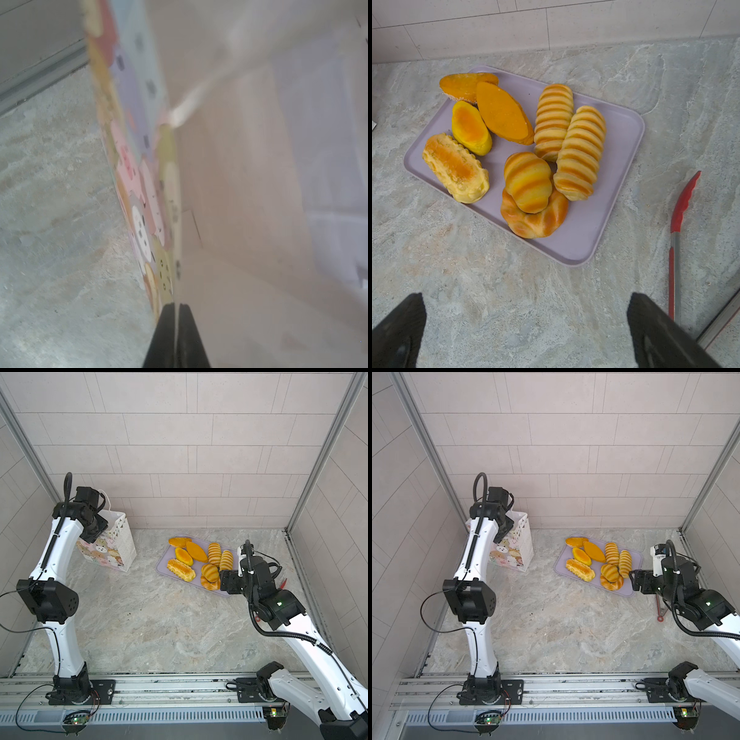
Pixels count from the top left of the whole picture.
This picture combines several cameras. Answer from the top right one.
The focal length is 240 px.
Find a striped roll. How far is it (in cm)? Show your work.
Pixel: (528, 183)
Opposite edges: (505, 182), (552, 183)
Span in pixels = sqrt((552 - 505)**2 + (183 - 182)**2) = 47 px
True span ~ 6.6 cm
Depth = focal length * true span / span in pixels = 240 * 6.6 / 47 = 33.7 cm
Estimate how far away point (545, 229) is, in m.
0.34
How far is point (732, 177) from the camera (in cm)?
35.0
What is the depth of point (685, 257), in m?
0.32
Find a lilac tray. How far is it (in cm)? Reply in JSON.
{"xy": [612, 199], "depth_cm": 36.6}
